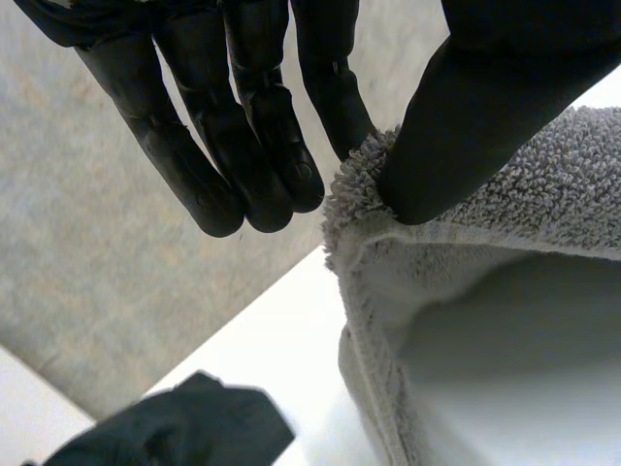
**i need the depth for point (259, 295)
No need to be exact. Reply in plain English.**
Measured from the camera, point (259, 295) is 658 millimeters away.

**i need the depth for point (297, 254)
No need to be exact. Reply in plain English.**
Measured from the camera, point (297, 254) is 671 millimeters away.

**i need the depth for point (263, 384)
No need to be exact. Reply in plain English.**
Measured from the camera, point (263, 384) is 423 millimeters away.

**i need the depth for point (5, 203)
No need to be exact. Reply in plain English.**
Measured from the camera, point (5, 203) is 520 millimeters away.

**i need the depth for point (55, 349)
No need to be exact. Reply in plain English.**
Measured from the camera, point (55, 349) is 574 millimeters away.

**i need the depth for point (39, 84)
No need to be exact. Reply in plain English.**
Measured from the camera, point (39, 84) is 508 millimeters away.

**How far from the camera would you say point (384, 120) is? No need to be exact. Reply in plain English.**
Seen from the camera, point (384, 120) lies at a depth of 700 millimeters.

